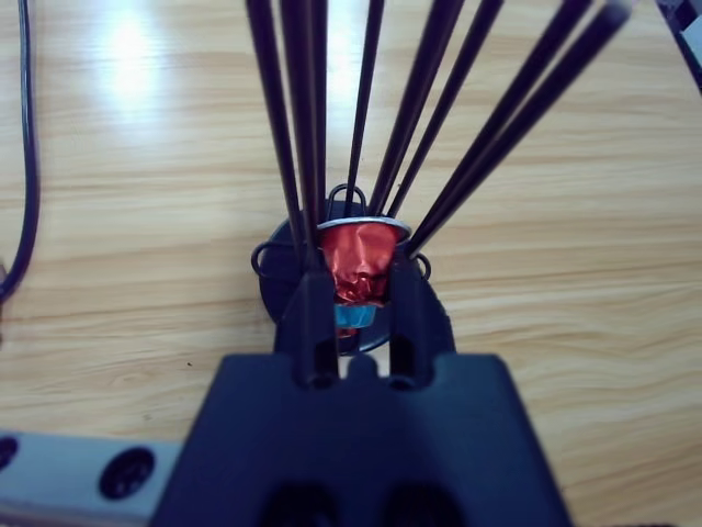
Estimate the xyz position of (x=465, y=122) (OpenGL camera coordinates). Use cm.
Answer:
(8.8, 13.2, -27.3)

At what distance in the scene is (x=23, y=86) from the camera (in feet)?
0.755

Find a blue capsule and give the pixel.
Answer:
(351, 318)

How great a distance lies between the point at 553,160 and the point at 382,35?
18.3 cm

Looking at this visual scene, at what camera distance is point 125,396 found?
7.71 inches

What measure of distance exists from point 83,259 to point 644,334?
0.404m

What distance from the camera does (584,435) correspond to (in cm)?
22.3

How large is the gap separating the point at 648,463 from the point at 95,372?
374mm

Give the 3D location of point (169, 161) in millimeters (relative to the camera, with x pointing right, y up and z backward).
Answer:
(-138, 85, -235)

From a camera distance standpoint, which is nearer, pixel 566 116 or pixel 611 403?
pixel 611 403

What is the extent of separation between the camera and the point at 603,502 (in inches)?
8.42

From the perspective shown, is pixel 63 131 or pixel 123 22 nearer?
pixel 63 131

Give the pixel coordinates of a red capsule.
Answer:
[361,258]

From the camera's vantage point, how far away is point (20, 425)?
18.5cm

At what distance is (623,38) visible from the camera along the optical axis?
325 millimetres

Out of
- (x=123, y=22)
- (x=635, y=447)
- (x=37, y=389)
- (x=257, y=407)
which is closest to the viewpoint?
(x=257, y=407)

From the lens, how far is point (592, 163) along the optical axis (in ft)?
0.914

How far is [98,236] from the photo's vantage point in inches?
8.54

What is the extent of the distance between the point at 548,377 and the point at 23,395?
0.338 m
